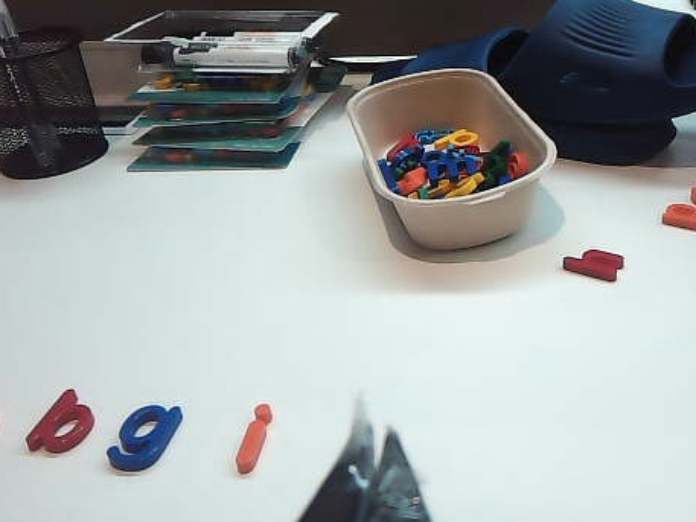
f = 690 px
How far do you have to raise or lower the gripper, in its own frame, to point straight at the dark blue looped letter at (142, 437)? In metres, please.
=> It's 0.172 m down.
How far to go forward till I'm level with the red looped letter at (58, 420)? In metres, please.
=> 0.145 m more.
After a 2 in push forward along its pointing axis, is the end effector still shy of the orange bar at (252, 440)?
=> Yes.
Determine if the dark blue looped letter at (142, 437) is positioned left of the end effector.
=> Yes.
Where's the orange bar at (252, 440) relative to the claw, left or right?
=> Left, I think.
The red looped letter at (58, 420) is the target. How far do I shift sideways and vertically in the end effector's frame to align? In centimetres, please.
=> Move 16.7 cm to the left and 17.7 cm down.
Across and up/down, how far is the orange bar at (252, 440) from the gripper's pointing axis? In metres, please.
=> The alignment correction needed for the orange bar at (252, 440) in the gripper's frame is 0.075 m to the left and 0.171 m down.
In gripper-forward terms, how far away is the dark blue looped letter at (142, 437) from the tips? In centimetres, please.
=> 13.4 cm from the fingertips.
